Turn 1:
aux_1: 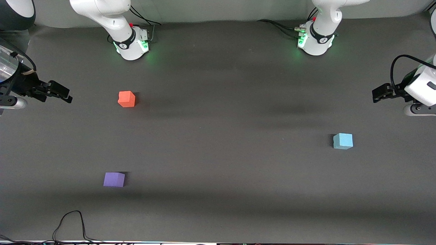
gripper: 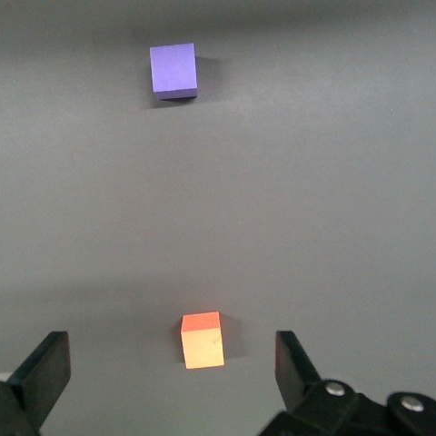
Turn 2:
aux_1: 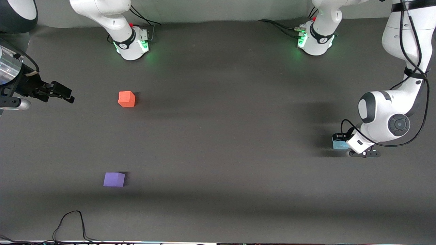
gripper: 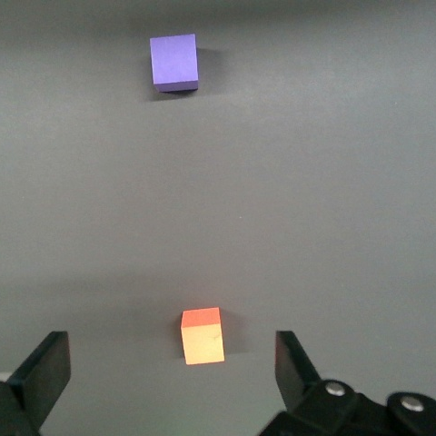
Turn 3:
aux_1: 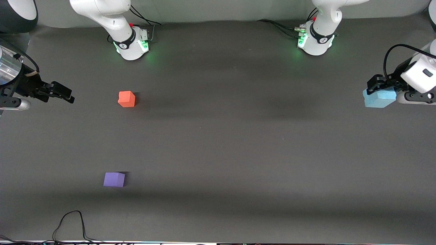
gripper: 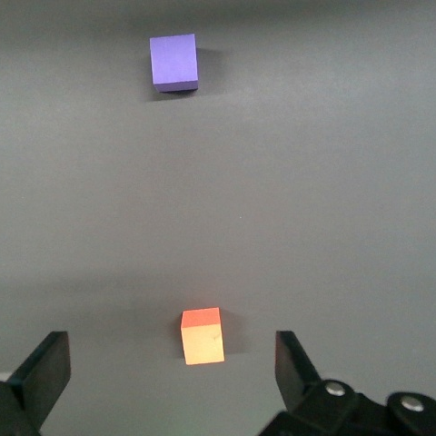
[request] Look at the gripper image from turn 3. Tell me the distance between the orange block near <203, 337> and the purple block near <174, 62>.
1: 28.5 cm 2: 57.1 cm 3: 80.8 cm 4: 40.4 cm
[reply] 4: 40.4 cm
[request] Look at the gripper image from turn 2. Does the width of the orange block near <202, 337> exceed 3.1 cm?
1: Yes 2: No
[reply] 1: Yes
